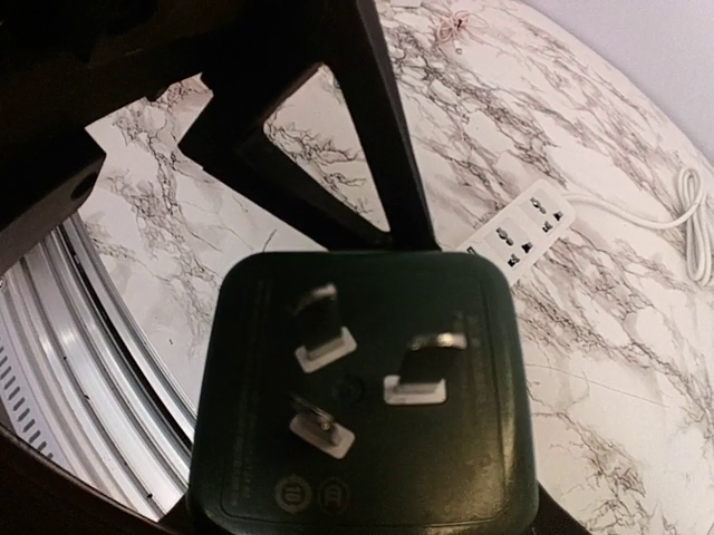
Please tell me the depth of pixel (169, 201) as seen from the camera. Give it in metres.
0.309m.
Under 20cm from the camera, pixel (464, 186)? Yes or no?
No.
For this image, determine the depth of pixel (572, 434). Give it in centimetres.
25.2cm.
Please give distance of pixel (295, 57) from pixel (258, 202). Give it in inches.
1.7in.
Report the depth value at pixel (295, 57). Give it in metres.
0.079m.
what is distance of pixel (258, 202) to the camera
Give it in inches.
4.2in.
